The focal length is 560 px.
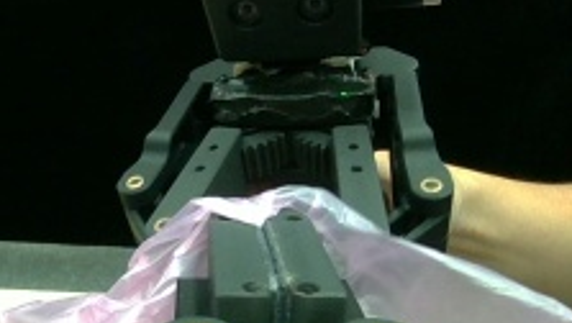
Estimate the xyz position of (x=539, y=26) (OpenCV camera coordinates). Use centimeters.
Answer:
(51.1, -27.1, 125.2)

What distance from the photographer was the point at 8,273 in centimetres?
141.5

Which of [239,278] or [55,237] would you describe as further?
[55,237]

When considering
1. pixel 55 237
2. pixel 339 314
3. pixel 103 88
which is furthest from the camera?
pixel 55 237

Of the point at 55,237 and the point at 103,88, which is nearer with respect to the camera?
the point at 103,88

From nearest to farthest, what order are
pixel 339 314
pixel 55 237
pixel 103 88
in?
pixel 339 314 → pixel 103 88 → pixel 55 237

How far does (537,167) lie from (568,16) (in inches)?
13.44

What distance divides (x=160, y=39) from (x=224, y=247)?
1.192 m

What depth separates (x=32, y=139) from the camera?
1.317 meters

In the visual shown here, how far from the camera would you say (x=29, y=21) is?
3.938 feet

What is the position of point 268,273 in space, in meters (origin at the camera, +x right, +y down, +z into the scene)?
(-0.003, 0.018, 0.087)

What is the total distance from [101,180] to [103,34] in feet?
1.206

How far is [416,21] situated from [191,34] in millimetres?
475

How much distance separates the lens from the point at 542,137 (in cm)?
136.1

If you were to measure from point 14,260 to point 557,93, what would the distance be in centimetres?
141.9

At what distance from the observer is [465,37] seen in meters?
1.259

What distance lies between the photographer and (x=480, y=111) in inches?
52.41

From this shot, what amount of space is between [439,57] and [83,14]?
2.548 feet

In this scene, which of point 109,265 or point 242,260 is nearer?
point 242,260

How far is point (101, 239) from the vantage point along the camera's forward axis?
4.740 ft

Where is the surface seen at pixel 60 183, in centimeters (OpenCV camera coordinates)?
(-58.1, 5.4, 136.9)

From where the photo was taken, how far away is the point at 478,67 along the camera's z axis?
1289 millimetres

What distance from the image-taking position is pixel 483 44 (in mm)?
1267
